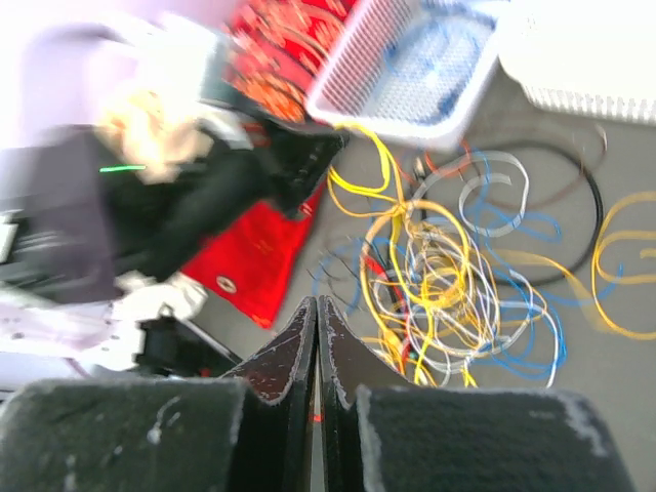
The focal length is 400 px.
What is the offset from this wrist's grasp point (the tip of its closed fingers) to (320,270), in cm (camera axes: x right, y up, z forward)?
(-0.8, -1.3, 49.6)

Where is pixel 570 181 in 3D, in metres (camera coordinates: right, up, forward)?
(0.311, 0.087, 0.511)

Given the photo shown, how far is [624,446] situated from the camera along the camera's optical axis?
39.5 cm

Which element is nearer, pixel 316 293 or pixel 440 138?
pixel 440 138

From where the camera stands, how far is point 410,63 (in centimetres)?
70.5

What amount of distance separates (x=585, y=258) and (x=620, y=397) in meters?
0.154

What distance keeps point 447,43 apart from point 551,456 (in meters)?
0.773

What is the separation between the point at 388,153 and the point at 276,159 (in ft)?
1.304

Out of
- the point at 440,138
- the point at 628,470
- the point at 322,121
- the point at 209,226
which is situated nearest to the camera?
the point at 209,226

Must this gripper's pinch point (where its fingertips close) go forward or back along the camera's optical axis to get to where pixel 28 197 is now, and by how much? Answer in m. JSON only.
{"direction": "forward", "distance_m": 0.056}

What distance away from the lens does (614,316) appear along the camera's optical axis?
437 millimetres

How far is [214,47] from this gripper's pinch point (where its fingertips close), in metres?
0.170

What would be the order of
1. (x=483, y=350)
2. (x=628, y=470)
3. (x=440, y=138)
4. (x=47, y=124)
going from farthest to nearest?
(x=47, y=124)
(x=440, y=138)
(x=483, y=350)
(x=628, y=470)

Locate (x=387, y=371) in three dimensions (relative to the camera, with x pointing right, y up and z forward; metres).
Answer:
(0.012, -0.025, 0.081)

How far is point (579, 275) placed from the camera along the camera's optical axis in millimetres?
468

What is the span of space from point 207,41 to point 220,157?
0.246 ft

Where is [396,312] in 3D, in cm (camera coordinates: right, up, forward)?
(9.4, -8.7, 55.6)

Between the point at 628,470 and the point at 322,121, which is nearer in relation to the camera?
the point at 628,470

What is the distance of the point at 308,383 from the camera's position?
0.250 ft

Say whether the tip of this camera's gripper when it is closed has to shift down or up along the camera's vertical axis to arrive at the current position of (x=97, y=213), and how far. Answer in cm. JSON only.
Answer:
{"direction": "up", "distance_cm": 4.0}

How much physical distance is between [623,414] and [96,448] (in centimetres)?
51.4

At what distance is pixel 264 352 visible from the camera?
3.63 inches

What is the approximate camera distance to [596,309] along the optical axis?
1.470 ft

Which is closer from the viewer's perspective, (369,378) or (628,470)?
(369,378)

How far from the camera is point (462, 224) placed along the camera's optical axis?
1.825 feet

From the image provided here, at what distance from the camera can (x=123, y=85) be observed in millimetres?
752

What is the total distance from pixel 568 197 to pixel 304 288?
1.286ft
